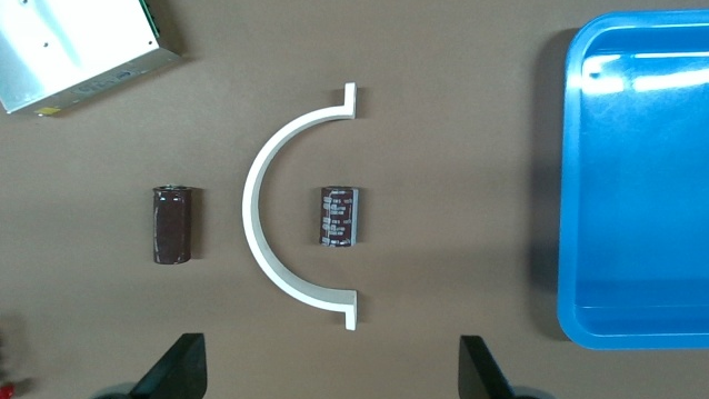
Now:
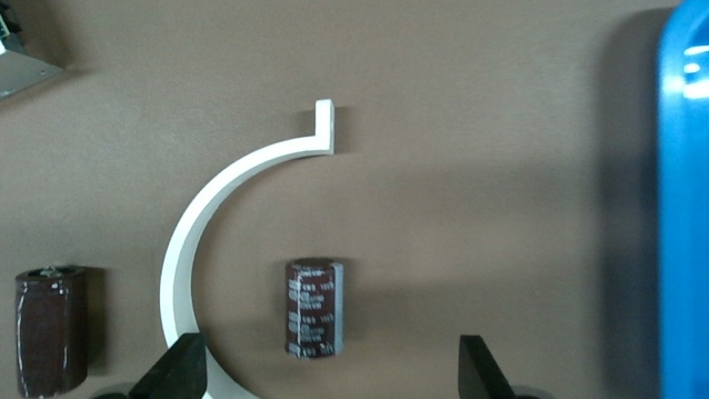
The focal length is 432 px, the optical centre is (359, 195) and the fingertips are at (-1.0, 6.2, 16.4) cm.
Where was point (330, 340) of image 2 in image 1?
[348, 236]
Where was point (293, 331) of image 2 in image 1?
[325, 229]
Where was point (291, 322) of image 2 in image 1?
[324, 224]
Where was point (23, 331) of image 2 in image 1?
[158, 222]
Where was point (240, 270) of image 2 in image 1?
[291, 193]
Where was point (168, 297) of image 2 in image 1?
[248, 205]
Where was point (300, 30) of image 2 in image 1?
[336, 35]
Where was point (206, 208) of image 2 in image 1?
[271, 152]
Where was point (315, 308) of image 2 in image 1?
[340, 214]
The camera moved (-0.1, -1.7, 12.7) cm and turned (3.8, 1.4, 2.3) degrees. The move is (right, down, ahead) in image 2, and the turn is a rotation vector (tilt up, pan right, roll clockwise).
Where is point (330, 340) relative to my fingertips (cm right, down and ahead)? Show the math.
In image 1: (348, 236)
Lens distortion: small
Corrected for the turn = (348, 236) rotated by (-3.8, -1.4, -2.3) degrees = (340, 266)
Disparity in y = 266 - 340 = -74 px
Pixels from centre = 266 - 195 = 71 px
Depth = (focal length * move down - pixels from centre * move ahead) / disparity = (432 * (-1.7) - 71 * 12.7) / (-74) = (-734.4 - 901.7) / (-74) = -1636.1 / (-74) = 22.1 cm
Right of the camera = (x - centre x) * depth / focal length = (330 - 359) * 22.1 / 432 = -1.5 cm
Down from the camera = (y - centre y) * depth / focal length = (340 - 195) * 22.1 / 432 = 7.4 cm
Offset = (right, down, depth) - fingertips = (-1.5, 7.4, 22.1) - (-1.0, 6.2, 16.4) = (-0.5, 1.2, 5.7) cm
Between the fingers? no
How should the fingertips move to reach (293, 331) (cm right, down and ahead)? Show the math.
In image 1: (325, 229)
Lens distortion: small
Corrected for the turn = (325, 229) rotated by (-3.8, -1.4, -2.3) degrees = (316, 260)
Disparity in y = 260 - 331 = -71 px
Pixels from centre = 260 - 195 = 65 px
Depth = (focal length * move down - pixels from centre * move ahead) / disparity = (432 * (-1.7) - 65 * 12.7) / (-71) = (-734.4 - 825.5) / (-71) = -1559.9 / (-71) = 22.0 cm
Right of the camera = (x - centre x) * depth / focal length = (293 - 359) * 22.0 / 432 = -3.4 cm
Down from the camera = (y - centre y) * depth / focal length = (331 - 195) * 22.0 / 432 = 6.9 cm
Offset = (right, down, depth) - fingertips = (-3.4, 6.9, 22.0) - (-1.0, 6.2, 16.4) = (-2.4, 0.7, 5.6) cm
Between the fingers? no
